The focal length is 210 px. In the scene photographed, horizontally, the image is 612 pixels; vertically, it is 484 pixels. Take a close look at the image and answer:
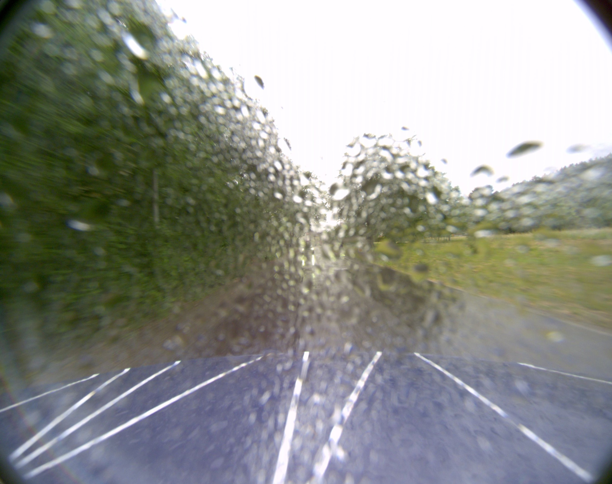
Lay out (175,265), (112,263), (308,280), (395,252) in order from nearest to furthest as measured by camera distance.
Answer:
(112,263), (175,265), (308,280), (395,252)

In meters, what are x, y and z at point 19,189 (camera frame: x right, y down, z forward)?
(-2.90, -0.55, 2.17)

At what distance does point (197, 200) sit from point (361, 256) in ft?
60.8

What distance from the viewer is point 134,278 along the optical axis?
13.5ft

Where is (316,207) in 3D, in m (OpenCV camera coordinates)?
(1.69, -6.68, 39.06)

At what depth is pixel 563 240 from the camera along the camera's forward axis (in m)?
15.2

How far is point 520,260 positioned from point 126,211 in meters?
12.7

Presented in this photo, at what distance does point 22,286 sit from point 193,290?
2.83 m

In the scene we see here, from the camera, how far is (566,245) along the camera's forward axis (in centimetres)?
1165

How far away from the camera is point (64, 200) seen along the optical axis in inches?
115

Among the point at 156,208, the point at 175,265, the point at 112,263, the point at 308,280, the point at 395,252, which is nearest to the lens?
the point at 112,263

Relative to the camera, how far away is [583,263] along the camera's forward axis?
7048 mm

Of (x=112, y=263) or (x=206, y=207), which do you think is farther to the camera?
(x=206, y=207)

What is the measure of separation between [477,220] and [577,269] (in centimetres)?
3300

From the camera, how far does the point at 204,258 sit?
674 cm

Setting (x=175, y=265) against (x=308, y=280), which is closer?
(x=175, y=265)

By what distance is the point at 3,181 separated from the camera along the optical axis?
199 centimetres

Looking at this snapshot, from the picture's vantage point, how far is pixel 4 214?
222cm

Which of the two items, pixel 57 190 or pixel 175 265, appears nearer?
pixel 57 190

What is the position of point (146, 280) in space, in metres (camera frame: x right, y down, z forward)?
(-3.46, 0.77, 4.61)

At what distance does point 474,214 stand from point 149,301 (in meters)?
39.0

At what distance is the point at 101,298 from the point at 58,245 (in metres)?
0.99

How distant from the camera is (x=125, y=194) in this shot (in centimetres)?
397
